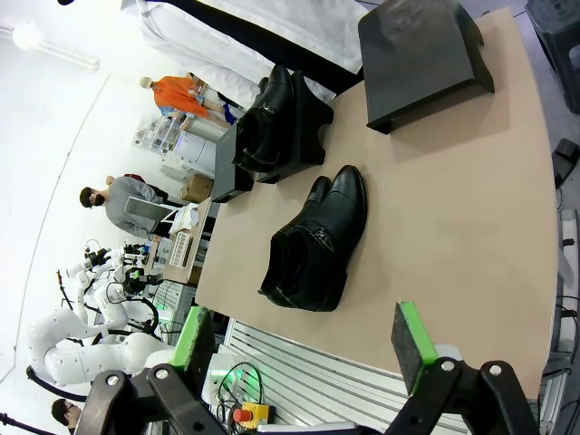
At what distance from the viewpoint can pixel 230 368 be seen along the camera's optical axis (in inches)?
40.90

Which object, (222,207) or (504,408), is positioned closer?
(504,408)

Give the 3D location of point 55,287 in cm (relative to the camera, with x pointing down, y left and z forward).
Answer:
(92.9, 343.6, 385.8)

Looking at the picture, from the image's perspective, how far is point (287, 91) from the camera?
755mm

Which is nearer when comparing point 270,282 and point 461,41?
point 461,41

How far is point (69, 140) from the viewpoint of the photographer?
4.313 m

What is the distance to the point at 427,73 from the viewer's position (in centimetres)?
42.6

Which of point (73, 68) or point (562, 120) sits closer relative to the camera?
point (562, 120)

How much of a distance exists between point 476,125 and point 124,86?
6.036 m

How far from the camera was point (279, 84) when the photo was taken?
760 mm

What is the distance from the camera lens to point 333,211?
55.9 centimetres

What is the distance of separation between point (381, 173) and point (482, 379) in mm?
512

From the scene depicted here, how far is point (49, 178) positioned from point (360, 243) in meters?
5.251

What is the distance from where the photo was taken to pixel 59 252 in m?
3.997

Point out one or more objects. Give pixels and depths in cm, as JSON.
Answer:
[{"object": "boots", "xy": [313, 239], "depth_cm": 53.1}]

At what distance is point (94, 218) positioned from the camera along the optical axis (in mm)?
4429

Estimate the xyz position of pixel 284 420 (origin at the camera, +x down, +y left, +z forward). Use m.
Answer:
(0.514, 0.018, 0.750)

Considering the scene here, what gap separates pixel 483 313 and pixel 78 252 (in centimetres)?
516.3
